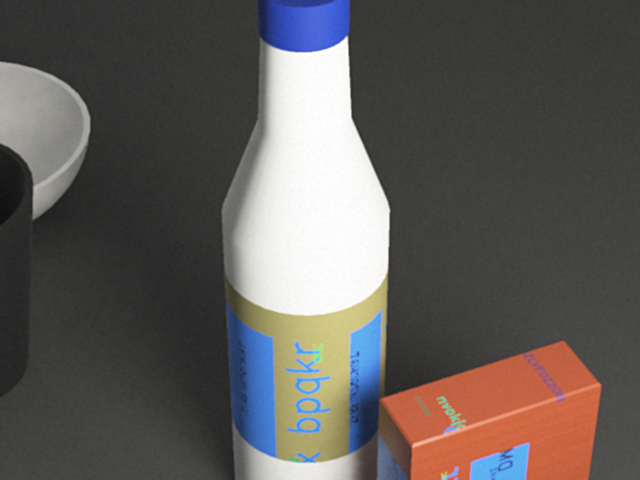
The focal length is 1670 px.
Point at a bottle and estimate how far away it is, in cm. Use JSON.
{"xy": [305, 262], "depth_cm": 57.4}
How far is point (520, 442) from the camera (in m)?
0.594
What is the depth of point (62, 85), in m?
0.834
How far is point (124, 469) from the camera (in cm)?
68.8
